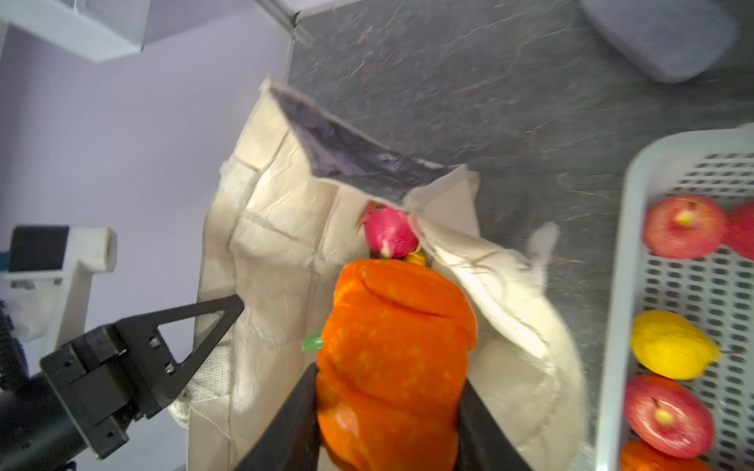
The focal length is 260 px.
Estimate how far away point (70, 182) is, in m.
0.393
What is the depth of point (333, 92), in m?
0.543
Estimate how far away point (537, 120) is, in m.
0.358
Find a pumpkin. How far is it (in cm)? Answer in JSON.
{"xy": [399, 332], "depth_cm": 8.2}
